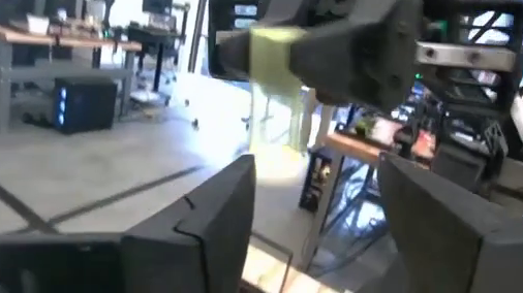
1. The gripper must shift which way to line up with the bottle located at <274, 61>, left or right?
Should be left.
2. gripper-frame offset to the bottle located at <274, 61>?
Move the gripper 1.4 cm to the left, 3.0 cm up and 2.7 cm forward.
